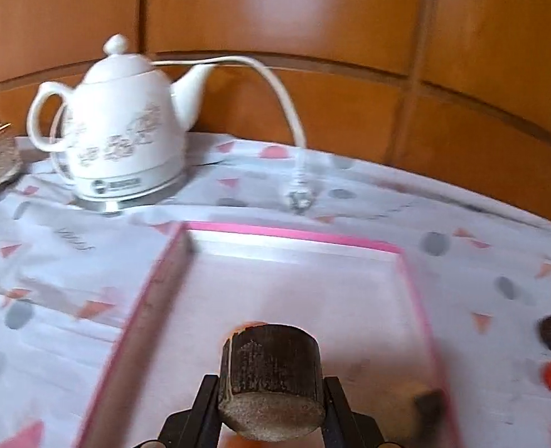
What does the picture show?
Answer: A gripper holds a dark, round-sided object with a pale speckled end over a white tray with a pink rim, with a white floral kettle behind it on a patterned tablecloth.
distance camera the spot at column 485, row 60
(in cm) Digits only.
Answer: 36.3
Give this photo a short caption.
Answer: Gripper holding an object over a pink-rimmed tray
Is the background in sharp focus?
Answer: No, the background is soft and somewhat blurry.
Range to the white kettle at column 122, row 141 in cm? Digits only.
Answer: 32.1
